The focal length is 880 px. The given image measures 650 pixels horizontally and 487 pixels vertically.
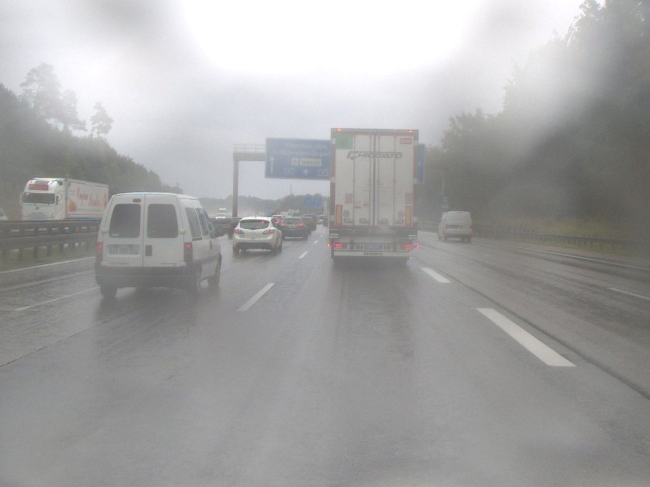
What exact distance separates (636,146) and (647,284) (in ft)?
176

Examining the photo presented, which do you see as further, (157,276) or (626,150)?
(626,150)

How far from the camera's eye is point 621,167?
71.3 metres

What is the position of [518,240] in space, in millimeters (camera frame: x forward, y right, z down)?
(69734, 15494, -243)

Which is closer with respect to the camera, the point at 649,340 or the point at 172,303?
the point at 649,340

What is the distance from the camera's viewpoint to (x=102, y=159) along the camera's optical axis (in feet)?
51.2

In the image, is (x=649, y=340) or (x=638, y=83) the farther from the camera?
(x=638, y=83)

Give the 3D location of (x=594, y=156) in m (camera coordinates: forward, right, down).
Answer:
(78.07, 24.39, -7.51)

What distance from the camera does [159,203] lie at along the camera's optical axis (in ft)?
51.3

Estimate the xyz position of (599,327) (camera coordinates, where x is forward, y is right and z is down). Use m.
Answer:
(12.33, 3.90, 1.14)

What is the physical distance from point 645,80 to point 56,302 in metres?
52.3

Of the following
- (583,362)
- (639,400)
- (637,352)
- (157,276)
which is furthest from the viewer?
(157,276)

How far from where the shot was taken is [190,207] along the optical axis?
16.2 m

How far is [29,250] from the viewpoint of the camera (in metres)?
29.9

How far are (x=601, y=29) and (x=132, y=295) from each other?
58.9m

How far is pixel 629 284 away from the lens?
20.6 m

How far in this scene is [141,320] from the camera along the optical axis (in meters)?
15.6

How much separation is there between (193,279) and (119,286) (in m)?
1.27

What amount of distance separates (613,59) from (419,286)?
169 ft

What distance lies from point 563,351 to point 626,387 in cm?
201

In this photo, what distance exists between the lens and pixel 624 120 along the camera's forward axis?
227 ft

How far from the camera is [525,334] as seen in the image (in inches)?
451

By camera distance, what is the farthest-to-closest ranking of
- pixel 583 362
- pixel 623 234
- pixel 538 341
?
pixel 623 234 → pixel 538 341 → pixel 583 362
